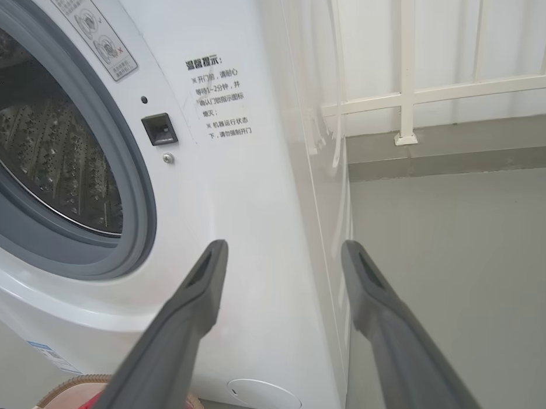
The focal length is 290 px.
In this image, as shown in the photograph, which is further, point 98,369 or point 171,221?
point 98,369

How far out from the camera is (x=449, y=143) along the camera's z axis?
84.3cm

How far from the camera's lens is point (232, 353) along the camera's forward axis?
0.324 m

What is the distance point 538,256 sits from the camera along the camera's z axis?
0.551 meters

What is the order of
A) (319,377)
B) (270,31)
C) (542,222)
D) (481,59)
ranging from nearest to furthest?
(270,31) → (319,377) → (542,222) → (481,59)

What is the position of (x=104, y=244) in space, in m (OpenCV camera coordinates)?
(-0.229, 0.055, 0.390)

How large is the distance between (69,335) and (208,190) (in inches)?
15.78

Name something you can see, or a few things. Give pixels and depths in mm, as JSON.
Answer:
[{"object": "bare steel drum", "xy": [48, 155], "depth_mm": 511}]

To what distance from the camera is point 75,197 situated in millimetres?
528

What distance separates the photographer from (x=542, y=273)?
1.700 ft

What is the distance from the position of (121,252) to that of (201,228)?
11.2 centimetres

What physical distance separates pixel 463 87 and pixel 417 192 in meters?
0.316

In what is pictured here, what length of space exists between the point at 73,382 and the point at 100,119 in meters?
0.422

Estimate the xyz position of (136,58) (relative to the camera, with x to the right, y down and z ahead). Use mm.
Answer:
(-83, -90, 174)

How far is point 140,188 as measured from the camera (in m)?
0.235

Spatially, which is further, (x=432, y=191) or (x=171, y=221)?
(x=432, y=191)

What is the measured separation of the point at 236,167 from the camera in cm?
17.8

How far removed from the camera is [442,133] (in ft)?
2.940
